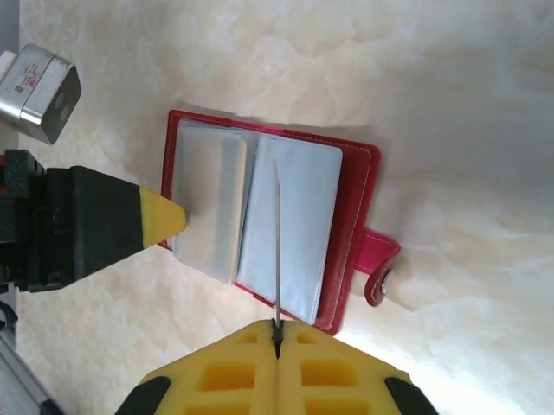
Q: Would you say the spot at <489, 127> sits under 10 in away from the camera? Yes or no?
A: Yes
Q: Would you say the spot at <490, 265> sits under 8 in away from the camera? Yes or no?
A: Yes
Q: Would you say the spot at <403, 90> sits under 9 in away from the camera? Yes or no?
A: Yes
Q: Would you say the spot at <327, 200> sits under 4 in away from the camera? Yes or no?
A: No
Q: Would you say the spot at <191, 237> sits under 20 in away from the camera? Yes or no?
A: Yes
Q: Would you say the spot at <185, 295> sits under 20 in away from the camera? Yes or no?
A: Yes
